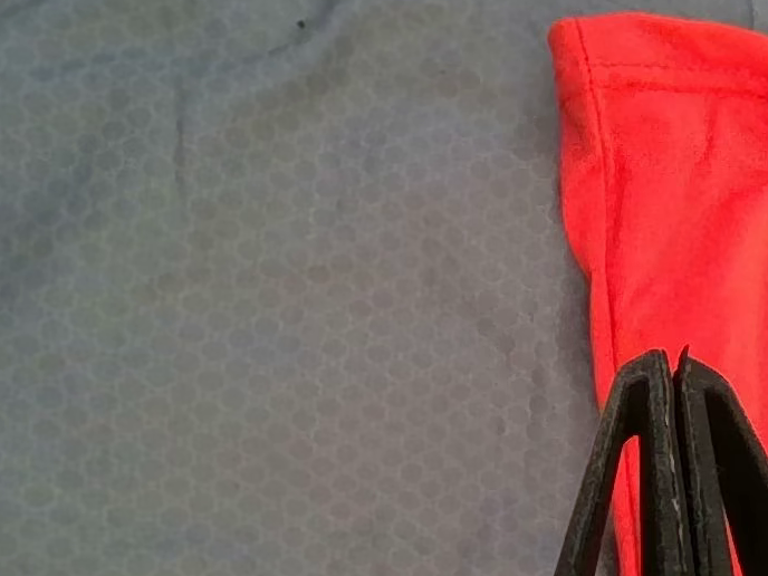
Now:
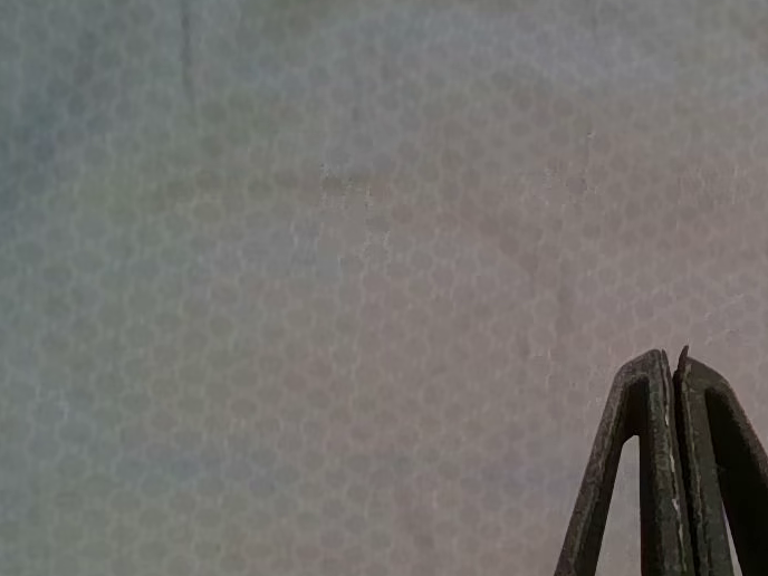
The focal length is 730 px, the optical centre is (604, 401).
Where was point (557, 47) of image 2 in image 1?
[535, 138]
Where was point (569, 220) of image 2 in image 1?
[545, 303]
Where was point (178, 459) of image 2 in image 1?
[163, 538]
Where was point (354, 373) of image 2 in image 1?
[334, 453]
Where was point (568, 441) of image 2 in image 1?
[542, 516]
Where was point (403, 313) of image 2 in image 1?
[382, 394]
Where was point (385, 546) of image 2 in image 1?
out of view
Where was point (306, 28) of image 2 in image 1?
[294, 125]
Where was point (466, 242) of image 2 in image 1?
[444, 326]
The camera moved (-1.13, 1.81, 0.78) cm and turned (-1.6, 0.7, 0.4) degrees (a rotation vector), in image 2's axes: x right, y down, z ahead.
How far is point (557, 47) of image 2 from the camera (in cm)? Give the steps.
In image 1: (535, 138)
Lens distortion: small
With the camera's turn undone = (535, 138) rotated by (1.6, -0.7, -0.4) degrees = (523, 115)
Shift in y = 115 - 47 = 68 px
Pixels from centre = 115 - 401 = -286 px
Depth = (focal length * move down - pixels from centre * move ahead) / shift = (730 * 1.81 - (-286) * 0.78) / 68 = (1321.3 - (-223.08)) / 68 = 1544.38 / 68 = 22.7 cm
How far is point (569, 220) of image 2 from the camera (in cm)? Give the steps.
In image 1: (545, 303)
Lens distortion: small
With the camera's turn undone = (545, 303) rotated by (1.6, -0.7, -0.4) degrees = (535, 282)
Shift in y = 282 - 220 = 62 px
Pixels from centre = 282 - 401 = -119 px
Depth = (focal length * move down - pixels from centre * move ahead) / shift = (730 * 1.81 - (-119) * 0.78) / 62 = (1321.3 - (-92.82)) / 62 = 1414.12 / 62 = 22.8 cm
